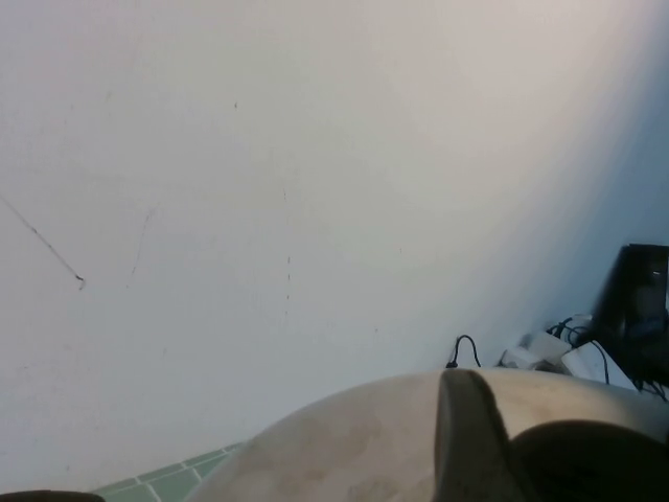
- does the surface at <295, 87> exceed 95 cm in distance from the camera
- No
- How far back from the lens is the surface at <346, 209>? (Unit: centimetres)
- Approx. 58.8 cm
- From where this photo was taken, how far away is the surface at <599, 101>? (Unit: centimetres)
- Approx. 82.4 cm
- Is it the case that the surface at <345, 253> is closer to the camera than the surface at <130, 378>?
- No
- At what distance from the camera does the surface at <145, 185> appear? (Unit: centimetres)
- Approx. 43.1 cm
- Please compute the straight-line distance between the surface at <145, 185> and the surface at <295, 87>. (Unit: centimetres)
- Approx. 13.7 cm
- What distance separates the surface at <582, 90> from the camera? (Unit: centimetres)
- Approx. 78.1 cm
